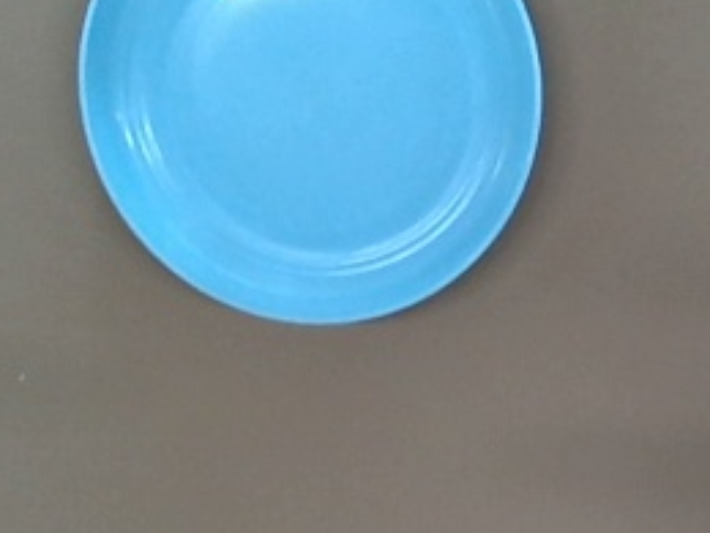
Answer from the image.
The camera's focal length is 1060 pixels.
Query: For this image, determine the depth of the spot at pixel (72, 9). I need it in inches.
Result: About 19.4 inches.
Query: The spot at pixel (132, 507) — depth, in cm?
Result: Maybe 54.9 centimetres.
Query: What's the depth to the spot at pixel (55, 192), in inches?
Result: Approximately 20.2 inches.
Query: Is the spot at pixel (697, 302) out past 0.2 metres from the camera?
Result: Yes.
